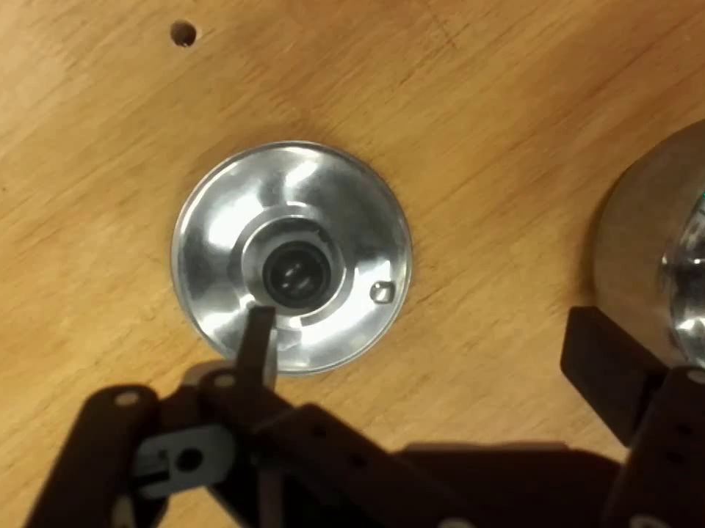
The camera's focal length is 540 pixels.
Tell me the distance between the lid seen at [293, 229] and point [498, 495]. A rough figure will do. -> Approx. 136 millimetres
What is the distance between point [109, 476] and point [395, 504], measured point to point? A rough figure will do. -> Approx. 45 millimetres
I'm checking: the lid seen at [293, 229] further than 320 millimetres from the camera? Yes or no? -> No
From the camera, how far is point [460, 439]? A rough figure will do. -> Approx. 247 millimetres
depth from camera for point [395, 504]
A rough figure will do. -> Approx. 72 millimetres
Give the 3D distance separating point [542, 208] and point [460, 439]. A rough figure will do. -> Approx. 109 millimetres
